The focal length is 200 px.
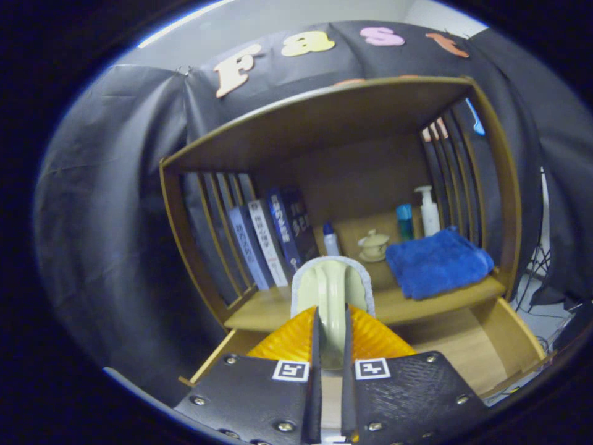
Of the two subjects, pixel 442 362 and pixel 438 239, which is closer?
pixel 442 362

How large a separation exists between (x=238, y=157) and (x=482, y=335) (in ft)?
2.253

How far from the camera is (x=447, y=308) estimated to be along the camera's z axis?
218 millimetres

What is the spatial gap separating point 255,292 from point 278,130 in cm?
43.3

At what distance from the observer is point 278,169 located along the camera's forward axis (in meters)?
0.620

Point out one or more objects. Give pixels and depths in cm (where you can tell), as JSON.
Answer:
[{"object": "white pump bottle", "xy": [428, 211], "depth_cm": 43.4}, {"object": "drawer", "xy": [471, 346], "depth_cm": 18.6}, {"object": "wooden countertop", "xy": [428, 301], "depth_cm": 25.3}, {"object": "folded blue towel", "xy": [437, 262], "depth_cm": 27.9}, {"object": "small spray bottle", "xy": [330, 240], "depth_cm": 50.9}, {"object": "pale cream mug", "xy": [311, 290]}]

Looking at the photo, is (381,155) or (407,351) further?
(381,155)

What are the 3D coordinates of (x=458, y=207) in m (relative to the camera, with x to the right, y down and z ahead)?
(0.353, -0.043, 0.343)

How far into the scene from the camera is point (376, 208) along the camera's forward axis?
0.555m

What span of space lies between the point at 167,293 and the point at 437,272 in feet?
2.768

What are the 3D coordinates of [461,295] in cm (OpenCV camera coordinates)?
(26.2, 13.7, 22.8)

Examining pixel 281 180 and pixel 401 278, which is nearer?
pixel 401 278

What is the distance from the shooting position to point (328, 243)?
1.672ft

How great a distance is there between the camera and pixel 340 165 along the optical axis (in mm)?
565

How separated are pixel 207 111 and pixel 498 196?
4.200 ft

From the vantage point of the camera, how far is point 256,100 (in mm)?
668

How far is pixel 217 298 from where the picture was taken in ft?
1.208

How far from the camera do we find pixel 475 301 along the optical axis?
0.196 meters
